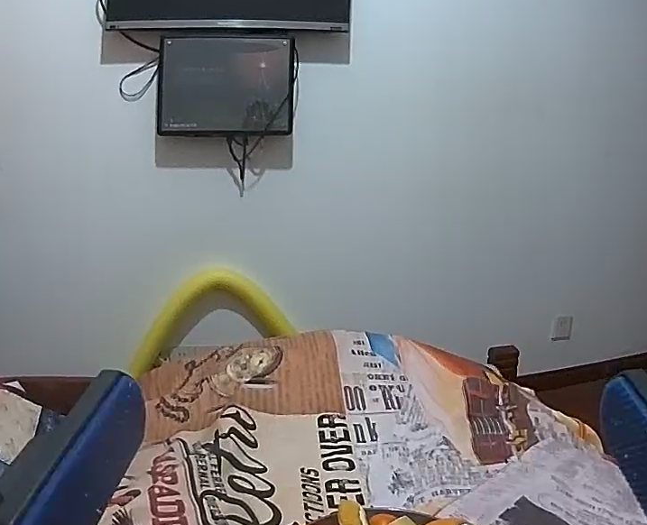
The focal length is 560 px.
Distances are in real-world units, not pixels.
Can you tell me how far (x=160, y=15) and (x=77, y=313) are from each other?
0.94 meters

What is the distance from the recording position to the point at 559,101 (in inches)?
70.00

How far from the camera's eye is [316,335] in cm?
97.9

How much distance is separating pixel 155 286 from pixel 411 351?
0.99 metres

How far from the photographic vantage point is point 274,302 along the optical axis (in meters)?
1.76

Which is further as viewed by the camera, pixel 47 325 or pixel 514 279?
pixel 514 279

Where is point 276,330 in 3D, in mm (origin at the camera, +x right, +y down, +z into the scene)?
(-150, 216, 1752)

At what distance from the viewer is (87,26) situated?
1.47 m

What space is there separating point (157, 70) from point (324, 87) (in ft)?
1.68

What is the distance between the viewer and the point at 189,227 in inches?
65.29

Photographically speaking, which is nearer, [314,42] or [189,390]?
[189,390]

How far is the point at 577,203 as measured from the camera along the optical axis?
1.88 m

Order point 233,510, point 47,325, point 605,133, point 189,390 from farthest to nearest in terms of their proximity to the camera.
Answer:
1. point 605,133
2. point 47,325
3. point 189,390
4. point 233,510

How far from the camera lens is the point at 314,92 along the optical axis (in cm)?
163.0

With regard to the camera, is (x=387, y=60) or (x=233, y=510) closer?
(x=233, y=510)

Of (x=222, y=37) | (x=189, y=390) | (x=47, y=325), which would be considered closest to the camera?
(x=189, y=390)

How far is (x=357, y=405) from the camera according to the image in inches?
31.66

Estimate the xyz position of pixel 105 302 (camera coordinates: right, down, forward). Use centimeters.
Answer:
(-69.0, 13.4, 165.9)

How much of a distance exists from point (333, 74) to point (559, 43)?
0.83 metres

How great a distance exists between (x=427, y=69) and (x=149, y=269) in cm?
107.6

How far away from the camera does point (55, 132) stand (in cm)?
152.1

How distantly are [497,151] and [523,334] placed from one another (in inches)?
27.23

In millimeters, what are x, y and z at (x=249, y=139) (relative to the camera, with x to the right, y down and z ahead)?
(-225, -366, 1631)
